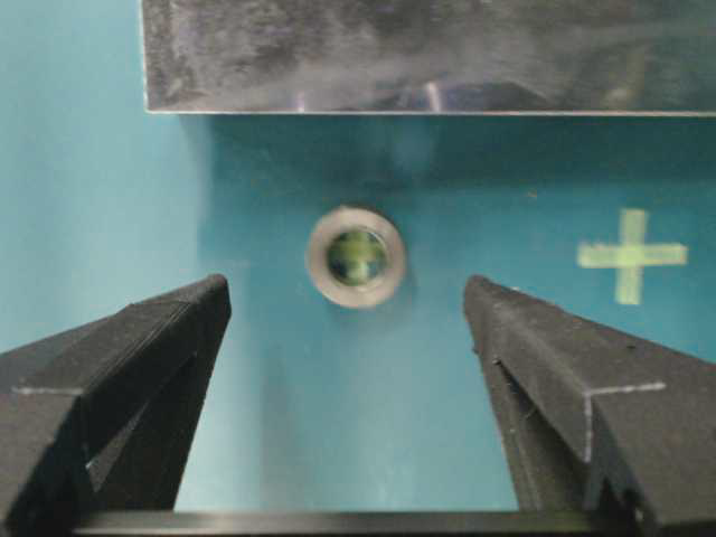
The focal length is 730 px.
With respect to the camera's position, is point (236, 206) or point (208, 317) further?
point (236, 206)

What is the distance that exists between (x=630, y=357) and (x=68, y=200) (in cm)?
14.3

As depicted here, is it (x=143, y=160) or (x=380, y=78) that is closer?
(x=380, y=78)

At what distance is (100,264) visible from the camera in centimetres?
18.9

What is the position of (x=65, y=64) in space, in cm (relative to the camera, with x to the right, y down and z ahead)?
(-7.1, -5.3, 17.8)

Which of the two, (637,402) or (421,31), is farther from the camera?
(421,31)

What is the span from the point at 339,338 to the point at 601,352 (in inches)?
3.92

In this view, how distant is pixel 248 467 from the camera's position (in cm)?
20.2

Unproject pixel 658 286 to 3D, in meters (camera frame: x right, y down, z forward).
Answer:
(0.081, 0.002, 0.192)

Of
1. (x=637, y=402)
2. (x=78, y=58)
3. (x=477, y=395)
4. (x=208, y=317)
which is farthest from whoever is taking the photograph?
(x=477, y=395)

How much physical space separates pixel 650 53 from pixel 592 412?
9.8 cm

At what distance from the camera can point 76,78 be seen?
17.9 centimetres

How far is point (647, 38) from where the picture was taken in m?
0.155

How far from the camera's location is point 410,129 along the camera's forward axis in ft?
0.599

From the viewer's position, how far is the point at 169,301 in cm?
13.0

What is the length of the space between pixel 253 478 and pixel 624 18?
0.148 m

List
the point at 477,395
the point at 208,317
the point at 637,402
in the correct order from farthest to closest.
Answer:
1. the point at 477,395
2. the point at 208,317
3. the point at 637,402

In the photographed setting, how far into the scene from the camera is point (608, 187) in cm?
18.6

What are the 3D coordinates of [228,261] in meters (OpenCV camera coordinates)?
(-0.032, -0.005, 0.189)

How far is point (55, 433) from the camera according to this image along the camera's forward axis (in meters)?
0.082

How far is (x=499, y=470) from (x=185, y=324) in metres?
0.114

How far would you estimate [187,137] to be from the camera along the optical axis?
18.2 cm

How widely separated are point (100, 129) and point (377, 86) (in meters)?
0.073
